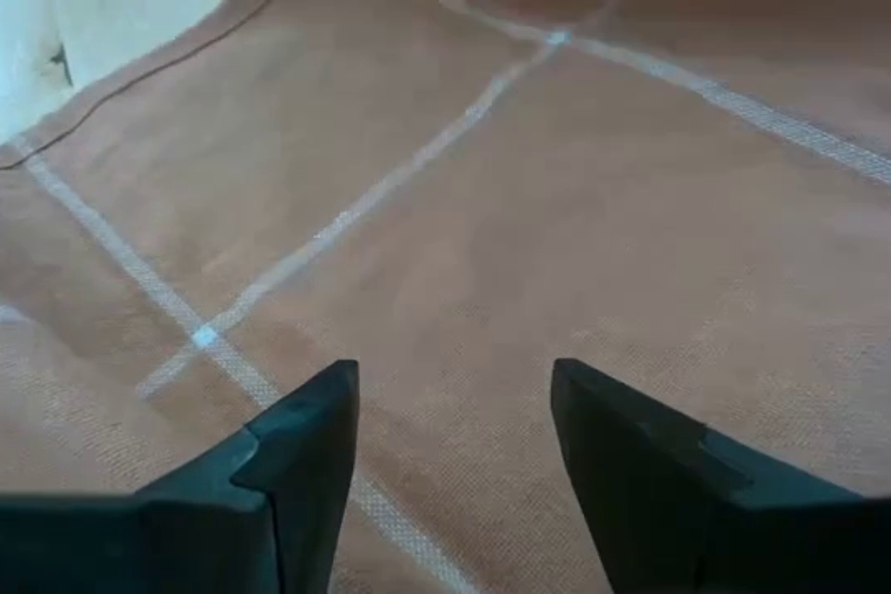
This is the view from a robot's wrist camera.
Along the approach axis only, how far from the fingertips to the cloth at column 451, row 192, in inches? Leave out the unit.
3.5
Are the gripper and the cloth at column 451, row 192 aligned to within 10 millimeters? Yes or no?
No
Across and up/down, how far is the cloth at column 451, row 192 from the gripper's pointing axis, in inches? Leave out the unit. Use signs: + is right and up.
[0.1, 1.0]
